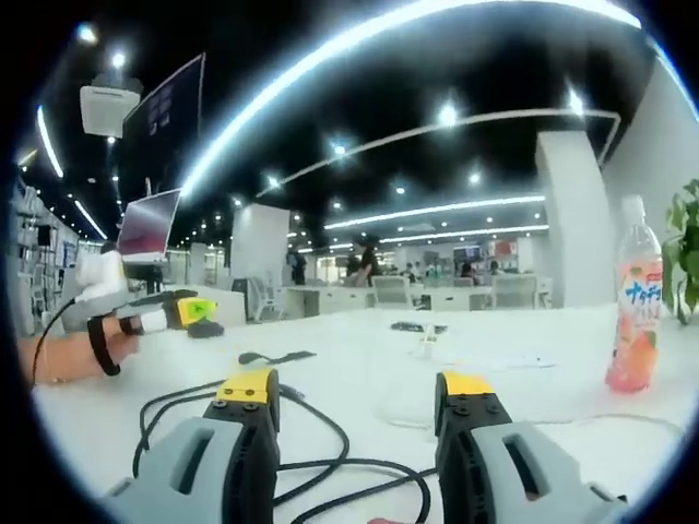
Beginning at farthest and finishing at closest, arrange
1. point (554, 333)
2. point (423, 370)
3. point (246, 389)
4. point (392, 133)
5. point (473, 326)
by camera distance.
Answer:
1. point (392, 133)
2. point (473, 326)
3. point (554, 333)
4. point (423, 370)
5. point (246, 389)

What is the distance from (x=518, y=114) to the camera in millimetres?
1770

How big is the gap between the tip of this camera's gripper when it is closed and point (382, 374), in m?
0.196

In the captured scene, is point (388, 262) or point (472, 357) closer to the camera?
point (472, 357)

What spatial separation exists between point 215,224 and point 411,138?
4339 millimetres

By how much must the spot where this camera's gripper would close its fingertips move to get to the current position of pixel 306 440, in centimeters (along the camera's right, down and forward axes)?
(-5.8, 9.2, 1.7)

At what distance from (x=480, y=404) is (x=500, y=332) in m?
0.500

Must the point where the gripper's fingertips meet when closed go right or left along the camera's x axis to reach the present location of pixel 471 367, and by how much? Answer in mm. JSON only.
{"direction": "right", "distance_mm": 148}

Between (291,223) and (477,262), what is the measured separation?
4.182 m

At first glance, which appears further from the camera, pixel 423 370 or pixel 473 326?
pixel 473 326

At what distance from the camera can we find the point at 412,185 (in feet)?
13.966

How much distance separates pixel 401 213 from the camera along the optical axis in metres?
4.864

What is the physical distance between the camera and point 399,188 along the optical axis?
436.7 centimetres

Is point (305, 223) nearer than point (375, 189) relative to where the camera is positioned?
No

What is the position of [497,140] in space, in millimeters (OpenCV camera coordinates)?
(1954, -1786, 2608)

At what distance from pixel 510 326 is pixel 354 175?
4.015 meters

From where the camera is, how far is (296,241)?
495.6cm

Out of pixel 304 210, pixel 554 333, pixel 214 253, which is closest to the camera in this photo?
pixel 554 333

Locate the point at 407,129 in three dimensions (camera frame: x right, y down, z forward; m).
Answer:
(0.601, -1.806, 2.716)

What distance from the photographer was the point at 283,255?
4452 millimetres

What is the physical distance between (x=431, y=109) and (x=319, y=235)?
3.548 m

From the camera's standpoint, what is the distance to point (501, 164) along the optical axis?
3137 mm

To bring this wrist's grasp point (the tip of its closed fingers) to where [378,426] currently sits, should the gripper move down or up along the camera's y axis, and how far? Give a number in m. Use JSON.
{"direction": "down", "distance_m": 0.092}

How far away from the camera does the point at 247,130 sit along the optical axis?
2.571 metres

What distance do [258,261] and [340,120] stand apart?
2.984m

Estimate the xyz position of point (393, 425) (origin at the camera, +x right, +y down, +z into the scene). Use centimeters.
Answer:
(2.7, 14.8, 17.0)

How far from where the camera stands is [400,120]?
8.461 ft
